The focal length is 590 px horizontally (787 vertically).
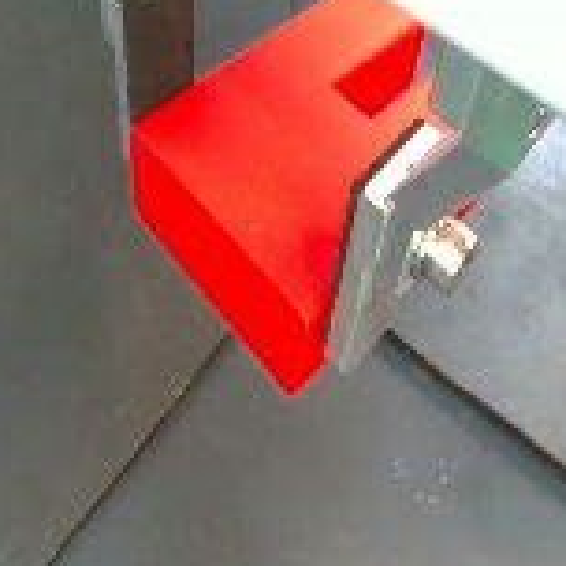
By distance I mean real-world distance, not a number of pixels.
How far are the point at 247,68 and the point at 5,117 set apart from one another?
131mm

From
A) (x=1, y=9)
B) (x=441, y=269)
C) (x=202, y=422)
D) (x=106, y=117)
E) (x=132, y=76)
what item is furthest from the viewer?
(x=202, y=422)

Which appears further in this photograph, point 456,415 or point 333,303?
point 456,415

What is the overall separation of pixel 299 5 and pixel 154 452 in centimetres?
22.7

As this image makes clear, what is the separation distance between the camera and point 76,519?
26.1 centimetres

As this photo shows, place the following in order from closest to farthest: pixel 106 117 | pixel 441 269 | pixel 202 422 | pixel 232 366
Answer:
pixel 441 269 → pixel 106 117 → pixel 202 422 → pixel 232 366

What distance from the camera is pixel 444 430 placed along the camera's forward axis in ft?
1.108

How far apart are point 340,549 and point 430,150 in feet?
0.698

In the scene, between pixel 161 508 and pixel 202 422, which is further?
pixel 202 422

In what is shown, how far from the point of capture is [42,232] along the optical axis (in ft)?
0.834

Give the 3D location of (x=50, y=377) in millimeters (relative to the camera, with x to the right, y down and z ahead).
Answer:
(-106, 32, 254)

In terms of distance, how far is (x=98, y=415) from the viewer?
10.70 inches

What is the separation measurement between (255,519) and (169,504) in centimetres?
4.4

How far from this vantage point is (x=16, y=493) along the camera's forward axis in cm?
24.1

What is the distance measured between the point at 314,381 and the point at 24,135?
18.4 cm

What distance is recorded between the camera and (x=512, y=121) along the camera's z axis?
9.9 cm

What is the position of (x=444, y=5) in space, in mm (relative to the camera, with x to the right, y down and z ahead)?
(20, -26, 79)

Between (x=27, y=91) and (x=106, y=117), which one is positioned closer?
(x=27, y=91)

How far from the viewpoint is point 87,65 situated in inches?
10.75

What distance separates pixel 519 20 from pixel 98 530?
0.255 m

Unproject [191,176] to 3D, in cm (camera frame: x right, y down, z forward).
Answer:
(-2.3, -2.0, 14.7)

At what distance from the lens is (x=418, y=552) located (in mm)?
297

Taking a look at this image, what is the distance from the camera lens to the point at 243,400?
32.3 centimetres
